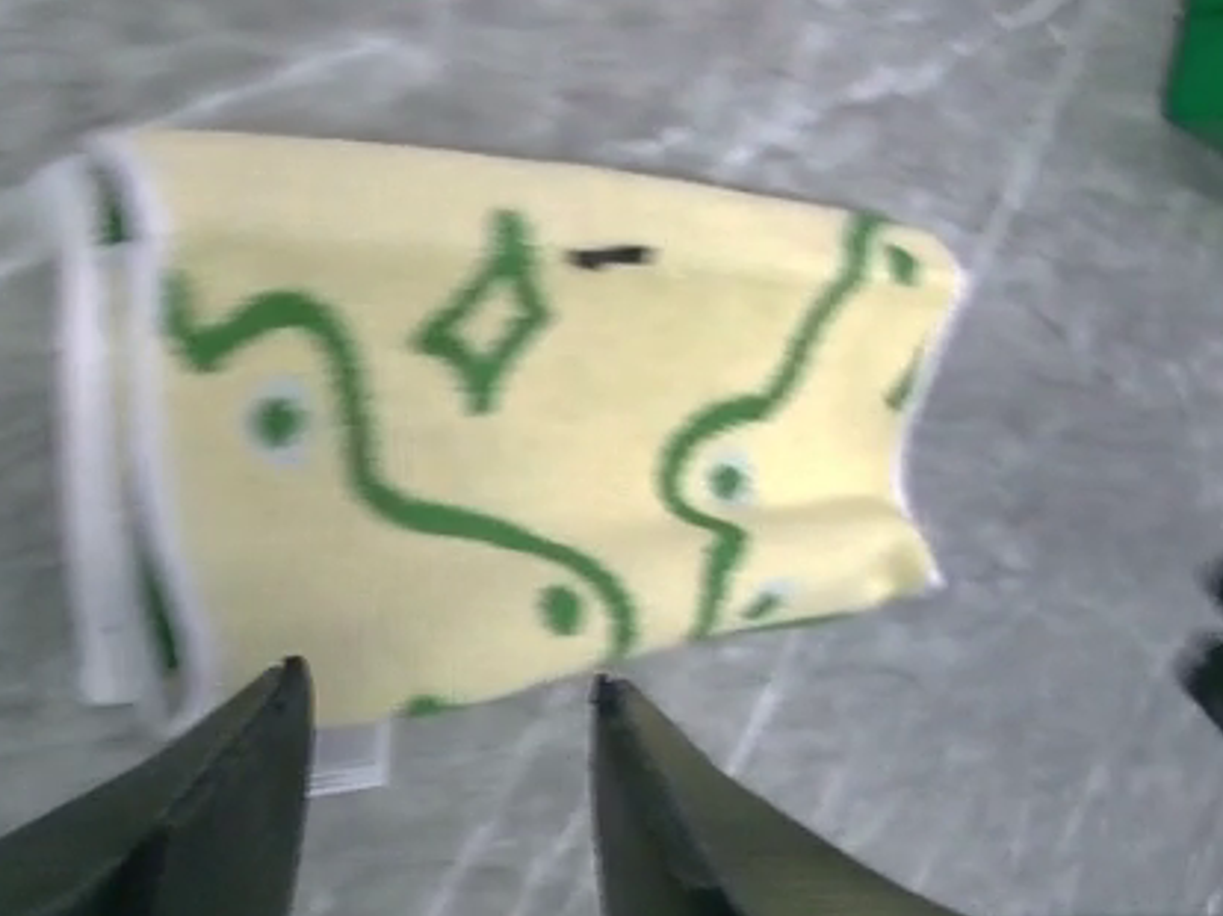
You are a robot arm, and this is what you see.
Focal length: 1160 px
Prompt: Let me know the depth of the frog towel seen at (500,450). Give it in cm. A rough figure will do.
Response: That's 28 cm.

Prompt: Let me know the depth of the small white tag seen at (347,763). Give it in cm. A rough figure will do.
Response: That's 30 cm.

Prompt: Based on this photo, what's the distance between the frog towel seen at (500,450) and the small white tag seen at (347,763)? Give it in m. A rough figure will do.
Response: Straight line: 0.09 m.

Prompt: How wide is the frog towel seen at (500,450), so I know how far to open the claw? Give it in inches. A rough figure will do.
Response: Around 5 in, I'd say.

